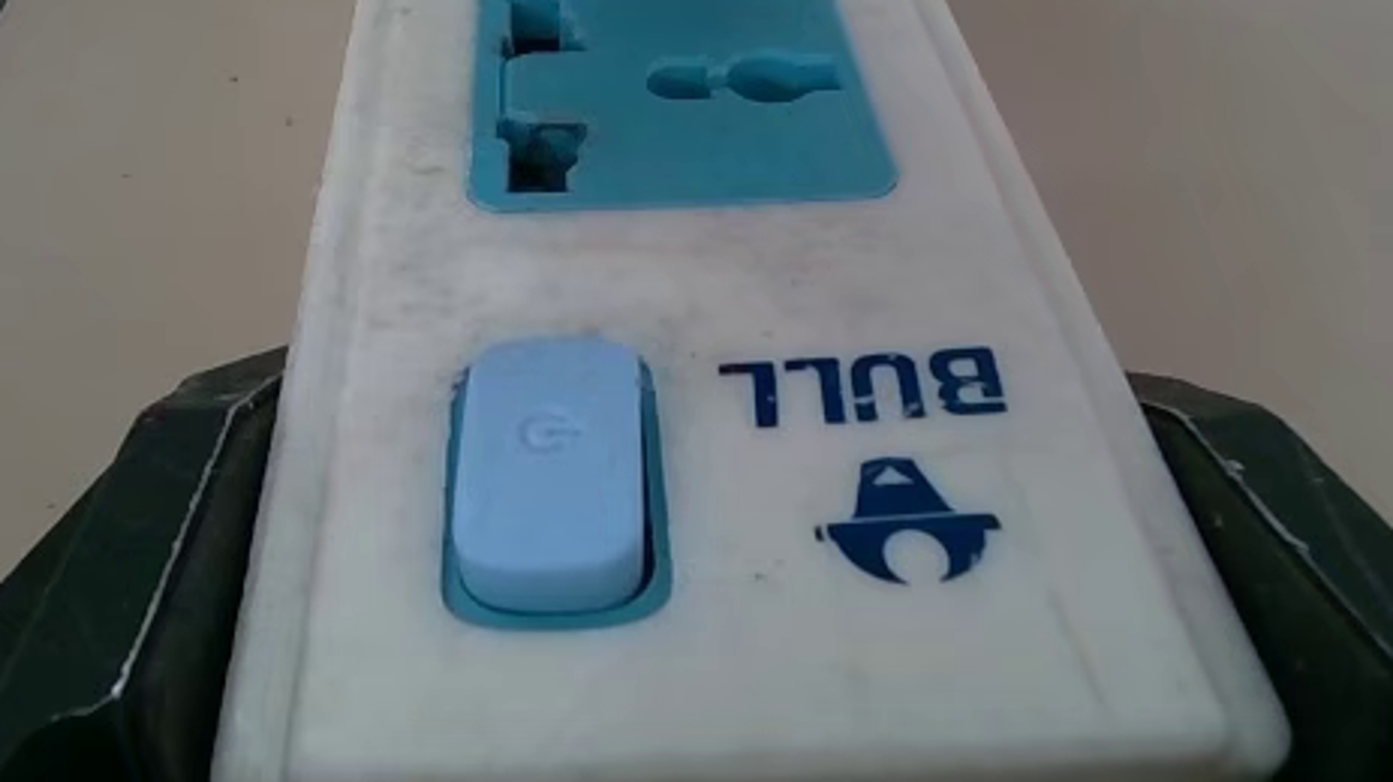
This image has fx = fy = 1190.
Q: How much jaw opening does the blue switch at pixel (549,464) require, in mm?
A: 11 mm
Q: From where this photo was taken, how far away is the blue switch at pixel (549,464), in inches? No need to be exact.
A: 3 in
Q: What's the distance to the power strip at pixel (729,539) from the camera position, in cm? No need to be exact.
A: 7 cm
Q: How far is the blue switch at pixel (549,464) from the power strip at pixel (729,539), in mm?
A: 11 mm
